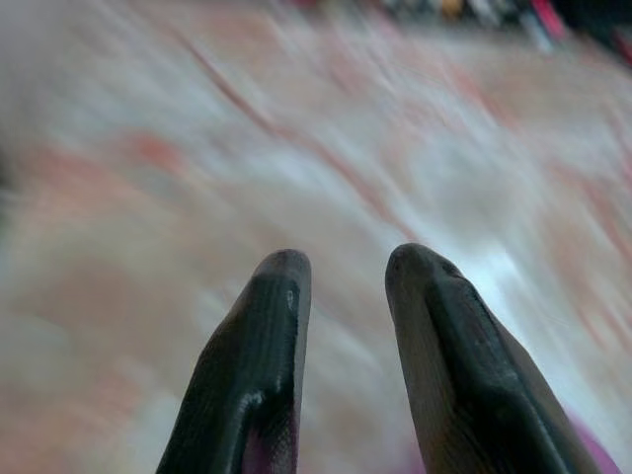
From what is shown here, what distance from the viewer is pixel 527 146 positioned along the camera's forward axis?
432 millimetres

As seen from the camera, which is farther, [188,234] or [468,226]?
[468,226]

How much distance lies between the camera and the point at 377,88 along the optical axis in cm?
45.9

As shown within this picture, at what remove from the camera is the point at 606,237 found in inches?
14.03

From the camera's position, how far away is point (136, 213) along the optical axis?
288 millimetres

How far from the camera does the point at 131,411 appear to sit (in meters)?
0.204

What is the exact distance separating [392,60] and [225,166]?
0.301 meters

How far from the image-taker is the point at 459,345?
6.1 centimetres

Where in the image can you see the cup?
[595,452]

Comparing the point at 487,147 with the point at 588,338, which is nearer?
the point at 588,338

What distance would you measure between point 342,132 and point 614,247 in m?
0.268

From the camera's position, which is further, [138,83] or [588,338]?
[138,83]

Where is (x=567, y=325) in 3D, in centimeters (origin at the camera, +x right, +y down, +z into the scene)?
(17.7, 6.6, 28.5)

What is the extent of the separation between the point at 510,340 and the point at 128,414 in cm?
20.6

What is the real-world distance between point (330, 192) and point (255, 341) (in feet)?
0.907

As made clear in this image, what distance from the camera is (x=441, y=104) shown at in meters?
0.460

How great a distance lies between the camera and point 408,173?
0.366 meters

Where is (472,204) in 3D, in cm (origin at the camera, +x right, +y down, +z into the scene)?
(13.4, -2.7, 35.3)
